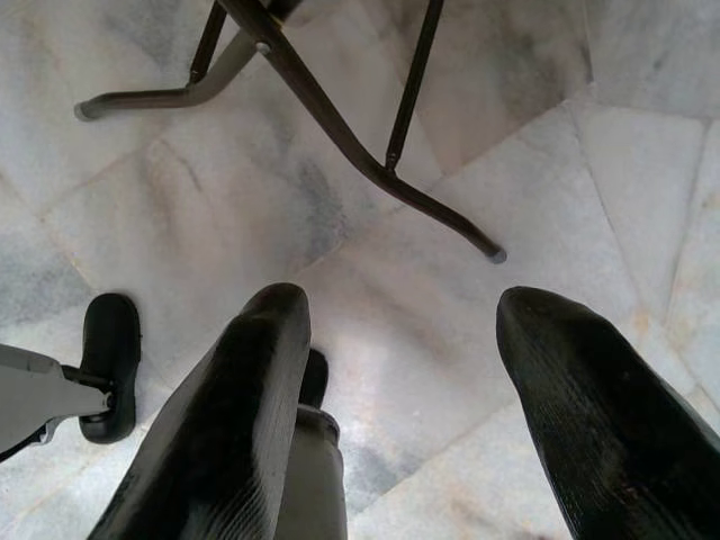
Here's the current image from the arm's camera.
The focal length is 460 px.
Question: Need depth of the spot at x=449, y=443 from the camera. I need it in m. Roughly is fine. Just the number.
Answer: 0.64

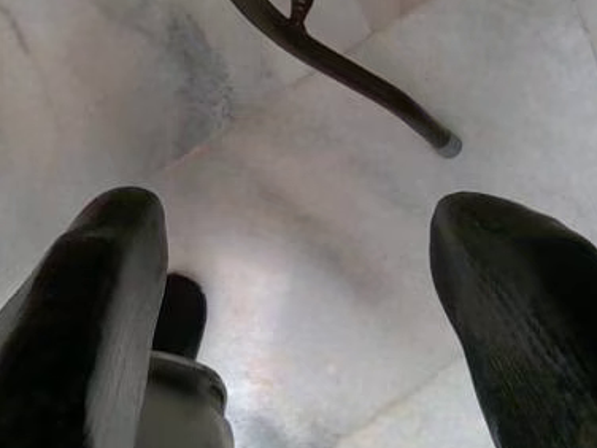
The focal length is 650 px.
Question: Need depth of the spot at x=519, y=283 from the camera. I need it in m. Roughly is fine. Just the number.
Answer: 0.08

